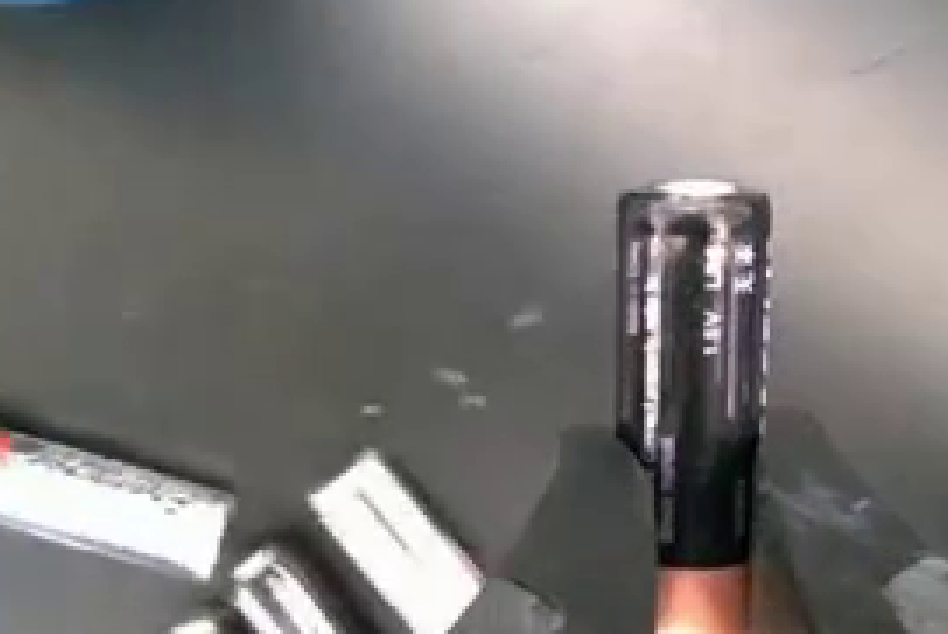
Question: To place the silvery battery near x=36, y=488 at the dark battery near x=690, y=218, which direction across the image would it travel, left or right?
Answer: Right.

Question: Moving the dark battery near x=690, y=218 toward the silvery battery near x=36, y=488: up or down, as seen in the picture?
Answer: Down.

Question: To reach the silver battery near x=418, y=569, which way would the silvery battery near x=36, y=488 need to slide across the image, right or left?
Answer: Right.

Question: To head to the silver battery near x=418, y=569, should the dark battery near x=690, y=218 move down or up in the image?
Answer: Down.

Question: To get the dark battery near x=690, y=218 over to the silvery battery near x=36, y=488, would it have to move closer to the camera or farther from the camera?
Answer: Farther.

